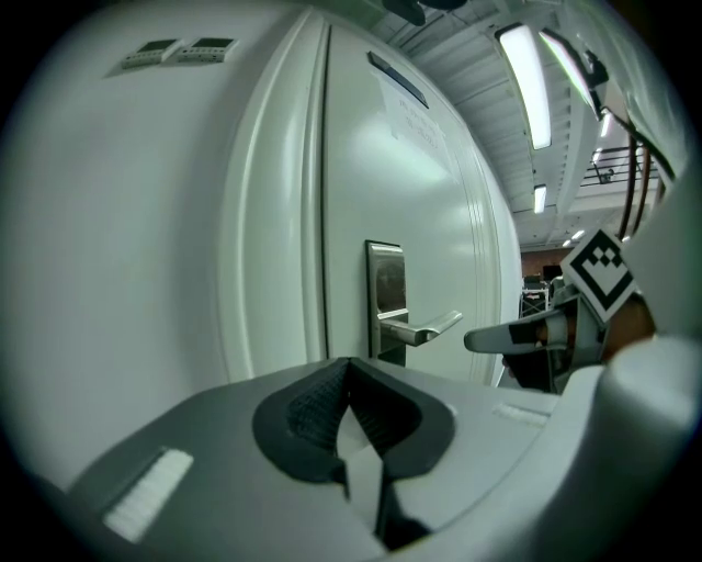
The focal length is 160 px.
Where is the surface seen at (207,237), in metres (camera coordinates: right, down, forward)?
(-0.118, -0.037, 0.113)

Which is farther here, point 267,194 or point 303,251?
point 303,251

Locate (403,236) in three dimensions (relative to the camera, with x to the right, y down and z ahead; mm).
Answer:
(89, -74, 259)

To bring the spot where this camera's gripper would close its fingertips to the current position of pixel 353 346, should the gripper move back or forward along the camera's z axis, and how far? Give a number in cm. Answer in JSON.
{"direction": "forward", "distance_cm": 9.2}

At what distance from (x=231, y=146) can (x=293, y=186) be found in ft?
0.242

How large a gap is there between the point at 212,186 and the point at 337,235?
0.139 meters

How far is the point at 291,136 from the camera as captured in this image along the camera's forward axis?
0.150 metres

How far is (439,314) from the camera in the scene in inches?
12.68

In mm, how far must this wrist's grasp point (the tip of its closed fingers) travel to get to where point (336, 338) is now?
83

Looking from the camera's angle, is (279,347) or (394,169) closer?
(279,347)

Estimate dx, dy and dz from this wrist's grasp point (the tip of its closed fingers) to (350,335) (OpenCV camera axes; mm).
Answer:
(-6, 13, 89)

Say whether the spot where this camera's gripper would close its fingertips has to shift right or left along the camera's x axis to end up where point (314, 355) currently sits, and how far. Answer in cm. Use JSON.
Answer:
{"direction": "left", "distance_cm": 4.6}

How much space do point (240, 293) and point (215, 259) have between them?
0.035 m

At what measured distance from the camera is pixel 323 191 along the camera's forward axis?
0.601 ft

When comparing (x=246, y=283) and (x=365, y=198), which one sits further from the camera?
(x=365, y=198)

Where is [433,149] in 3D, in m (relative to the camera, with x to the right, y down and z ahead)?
(0.238, -0.369, 0.361)

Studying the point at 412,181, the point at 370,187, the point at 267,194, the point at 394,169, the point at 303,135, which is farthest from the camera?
the point at 412,181

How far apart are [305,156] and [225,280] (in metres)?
0.166

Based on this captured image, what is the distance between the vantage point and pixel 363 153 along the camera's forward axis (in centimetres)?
21.9

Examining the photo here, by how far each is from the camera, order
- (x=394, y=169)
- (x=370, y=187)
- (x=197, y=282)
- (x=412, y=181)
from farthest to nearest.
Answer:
1. (x=412, y=181)
2. (x=394, y=169)
3. (x=370, y=187)
4. (x=197, y=282)

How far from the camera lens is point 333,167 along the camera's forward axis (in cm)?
19.1

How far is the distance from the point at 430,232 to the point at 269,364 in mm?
346

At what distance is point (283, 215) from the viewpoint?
150mm

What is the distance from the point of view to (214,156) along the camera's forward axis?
0.367ft

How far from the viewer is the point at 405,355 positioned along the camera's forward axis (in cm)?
23.8

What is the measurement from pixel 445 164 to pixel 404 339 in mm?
525

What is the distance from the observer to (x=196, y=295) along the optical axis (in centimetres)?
11.2
